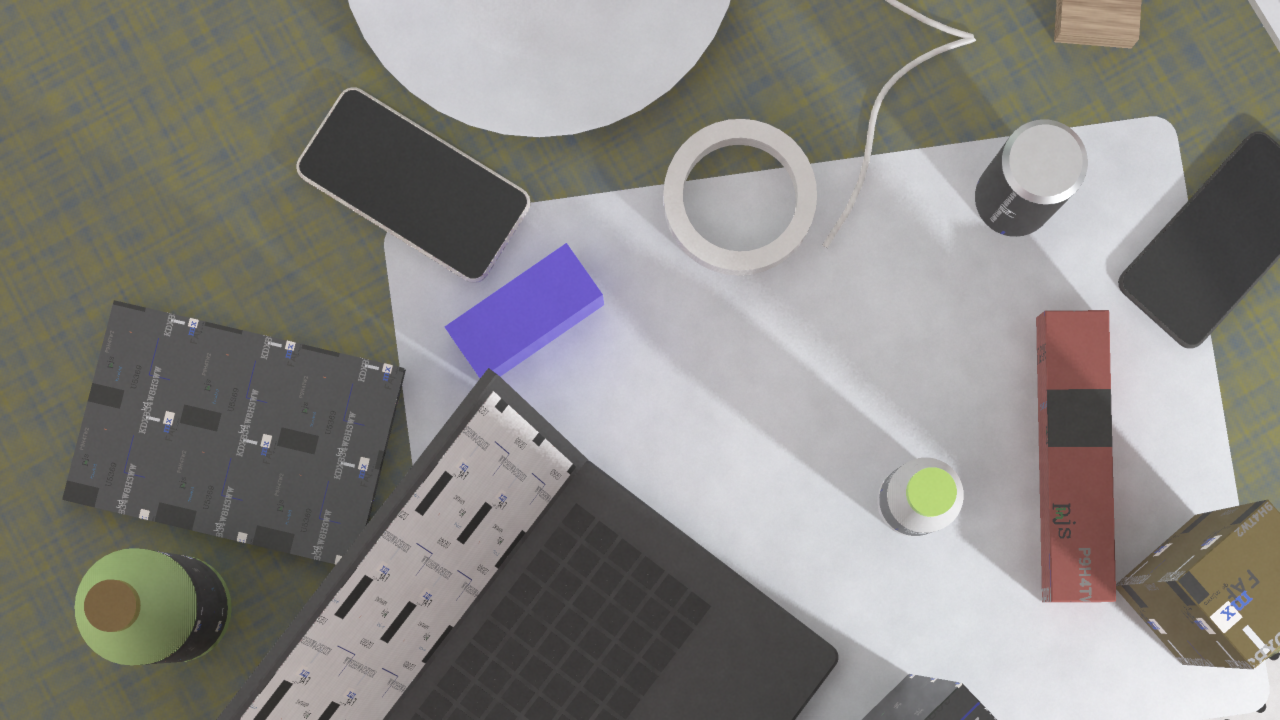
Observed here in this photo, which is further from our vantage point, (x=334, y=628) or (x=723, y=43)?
(x=723, y=43)

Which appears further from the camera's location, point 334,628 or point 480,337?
point 480,337

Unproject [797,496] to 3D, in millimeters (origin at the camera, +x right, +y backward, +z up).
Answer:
(104, -1617, -90)

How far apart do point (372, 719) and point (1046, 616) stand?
1.457 ft

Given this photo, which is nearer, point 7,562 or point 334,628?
point 334,628

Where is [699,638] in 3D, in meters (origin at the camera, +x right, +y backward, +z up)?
(0.039, -1.596, -0.181)

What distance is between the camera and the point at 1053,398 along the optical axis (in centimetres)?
158.5

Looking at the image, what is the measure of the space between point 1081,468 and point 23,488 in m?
0.693

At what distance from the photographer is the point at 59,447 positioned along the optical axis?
5.324ft

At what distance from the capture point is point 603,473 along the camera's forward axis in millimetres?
1608

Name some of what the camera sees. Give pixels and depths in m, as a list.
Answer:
- block (526,313): 1.579 m

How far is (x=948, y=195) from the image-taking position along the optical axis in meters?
1.639

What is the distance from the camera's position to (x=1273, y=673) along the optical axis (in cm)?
247.9

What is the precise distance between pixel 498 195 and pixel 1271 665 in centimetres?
119.7

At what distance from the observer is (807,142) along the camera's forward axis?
1644mm

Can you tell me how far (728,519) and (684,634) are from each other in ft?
0.269

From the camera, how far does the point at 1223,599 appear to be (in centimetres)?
141.9

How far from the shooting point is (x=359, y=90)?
1.640 m
